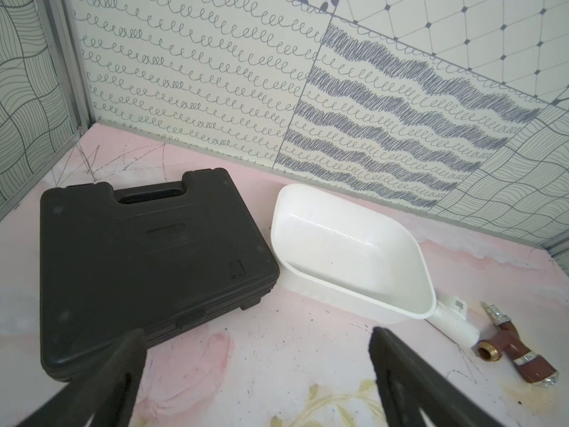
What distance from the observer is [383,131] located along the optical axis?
1.591 feet

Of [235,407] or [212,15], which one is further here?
[212,15]

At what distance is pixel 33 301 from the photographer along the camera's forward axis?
0.743 feet

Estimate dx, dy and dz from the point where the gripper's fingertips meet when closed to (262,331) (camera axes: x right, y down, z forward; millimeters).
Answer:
(-18, 91, 208)

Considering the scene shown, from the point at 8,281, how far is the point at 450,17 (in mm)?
641

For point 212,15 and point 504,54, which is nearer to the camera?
point 212,15

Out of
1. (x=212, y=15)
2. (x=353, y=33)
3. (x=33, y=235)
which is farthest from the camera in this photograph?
(x=353, y=33)

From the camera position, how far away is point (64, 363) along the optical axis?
0.555 ft

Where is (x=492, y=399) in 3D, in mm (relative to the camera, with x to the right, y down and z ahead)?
(276, 234, 363)

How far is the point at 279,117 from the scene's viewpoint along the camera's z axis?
0.455m

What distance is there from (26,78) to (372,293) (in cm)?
60.1

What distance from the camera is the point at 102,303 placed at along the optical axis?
19.9cm

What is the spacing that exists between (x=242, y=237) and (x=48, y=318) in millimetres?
193

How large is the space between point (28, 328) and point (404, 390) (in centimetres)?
32.6

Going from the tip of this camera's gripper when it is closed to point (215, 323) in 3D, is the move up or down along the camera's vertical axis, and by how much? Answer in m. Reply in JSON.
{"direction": "down", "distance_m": 0.077}

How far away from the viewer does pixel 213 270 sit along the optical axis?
0.257m

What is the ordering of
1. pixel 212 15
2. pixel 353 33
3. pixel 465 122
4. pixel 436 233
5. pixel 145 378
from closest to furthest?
pixel 145 378, pixel 212 15, pixel 353 33, pixel 465 122, pixel 436 233

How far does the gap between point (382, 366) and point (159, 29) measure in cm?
46.3

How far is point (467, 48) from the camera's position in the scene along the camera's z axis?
393 millimetres

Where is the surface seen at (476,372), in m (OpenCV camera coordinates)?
(0.269, 0.211, 0.380)

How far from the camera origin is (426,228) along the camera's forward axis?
1.905 feet

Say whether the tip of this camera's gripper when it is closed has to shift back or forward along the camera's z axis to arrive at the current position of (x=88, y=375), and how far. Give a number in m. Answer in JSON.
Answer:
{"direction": "back", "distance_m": 0.030}

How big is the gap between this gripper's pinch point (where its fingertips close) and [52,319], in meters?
0.201

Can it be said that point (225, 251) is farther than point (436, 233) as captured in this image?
No

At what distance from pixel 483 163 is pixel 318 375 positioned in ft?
1.736

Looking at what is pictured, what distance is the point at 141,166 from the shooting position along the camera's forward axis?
381 mm

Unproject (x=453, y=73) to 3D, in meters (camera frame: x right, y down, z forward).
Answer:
(0.269, -0.212, 0.418)
